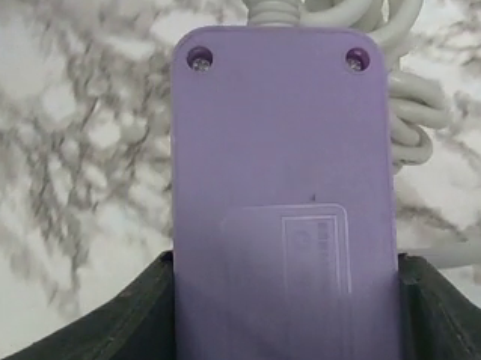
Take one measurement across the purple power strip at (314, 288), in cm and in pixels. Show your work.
Physical size ≈ 4.6 cm
Edge pixels: (177, 294), (395, 286)
Size in the image = √((395 - 177)² + (294 - 286)²) = 218 px
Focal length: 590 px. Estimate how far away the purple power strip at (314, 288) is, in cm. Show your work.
Depth = focal length · physical size / size in the image = 590 · 4.6 / 218 = 12.4 cm
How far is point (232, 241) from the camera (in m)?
0.12
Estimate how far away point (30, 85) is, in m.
0.41
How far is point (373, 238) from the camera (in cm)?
12.9
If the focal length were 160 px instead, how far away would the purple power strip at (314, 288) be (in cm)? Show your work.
Depth = focal length · physical size / size in the image = 160 · 4.6 / 218 = 3.4 cm
